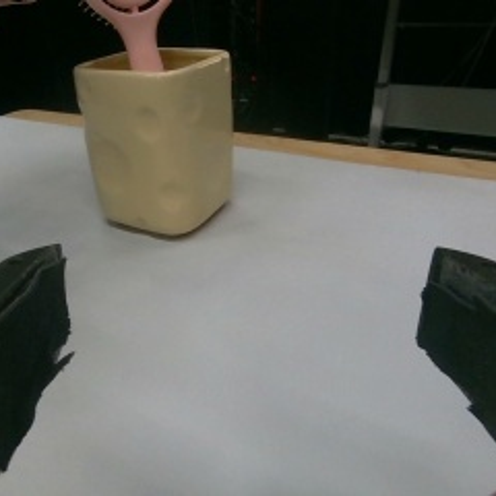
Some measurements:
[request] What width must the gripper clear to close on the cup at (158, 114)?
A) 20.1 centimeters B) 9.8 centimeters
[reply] B
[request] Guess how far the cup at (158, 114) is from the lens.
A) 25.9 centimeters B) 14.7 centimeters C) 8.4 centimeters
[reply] A
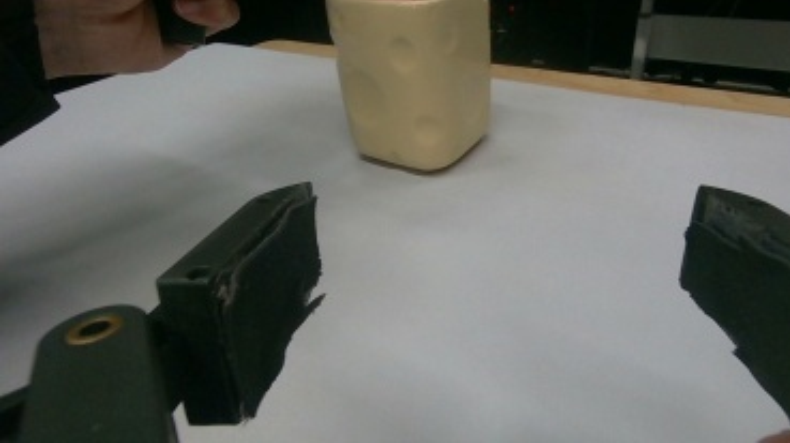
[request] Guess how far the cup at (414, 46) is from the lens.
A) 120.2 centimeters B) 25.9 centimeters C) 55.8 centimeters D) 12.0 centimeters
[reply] B
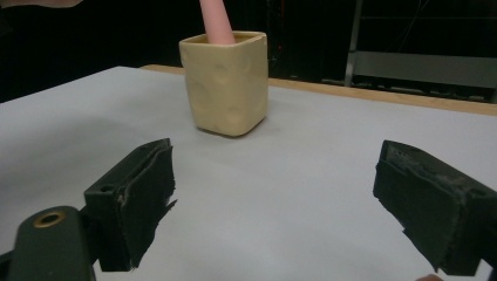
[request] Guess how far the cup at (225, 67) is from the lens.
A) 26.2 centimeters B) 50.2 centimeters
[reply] A
